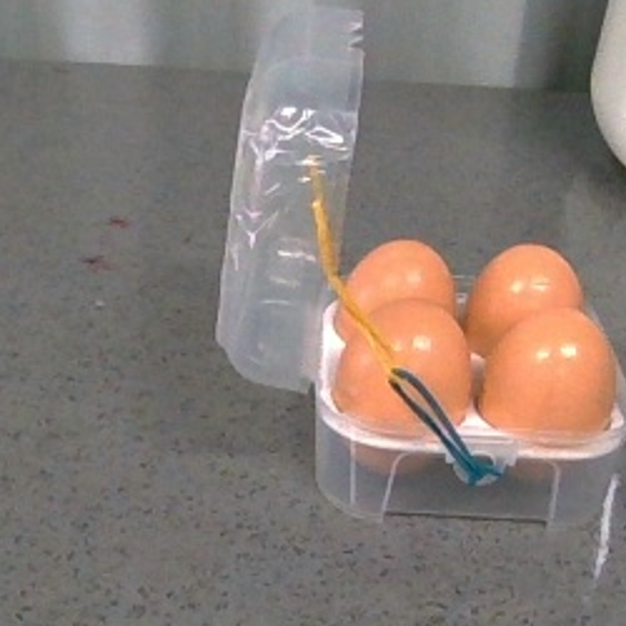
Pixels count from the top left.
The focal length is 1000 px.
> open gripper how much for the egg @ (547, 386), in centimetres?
3.9 centimetres.
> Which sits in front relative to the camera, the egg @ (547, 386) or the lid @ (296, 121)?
The lid.
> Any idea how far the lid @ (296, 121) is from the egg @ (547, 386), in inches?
4.3 inches.
